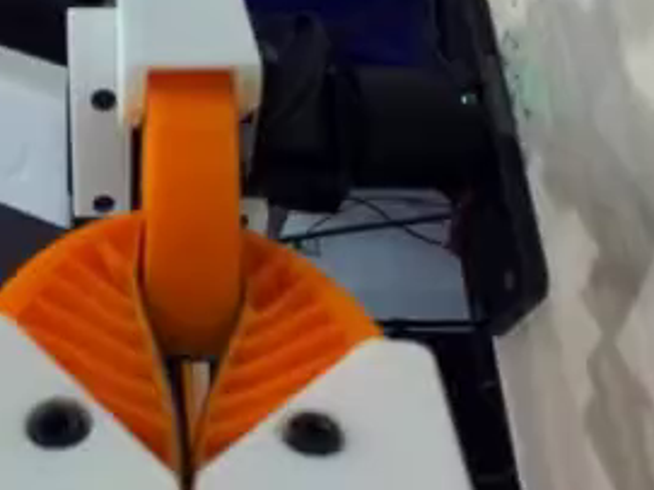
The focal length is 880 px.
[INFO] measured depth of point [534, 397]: 421 millimeters
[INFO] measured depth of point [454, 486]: 137 millimeters
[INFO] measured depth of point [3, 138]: 297 millimeters
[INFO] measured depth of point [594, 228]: 368 millimeters
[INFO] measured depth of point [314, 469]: 136 millimeters
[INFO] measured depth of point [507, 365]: 449 millimeters
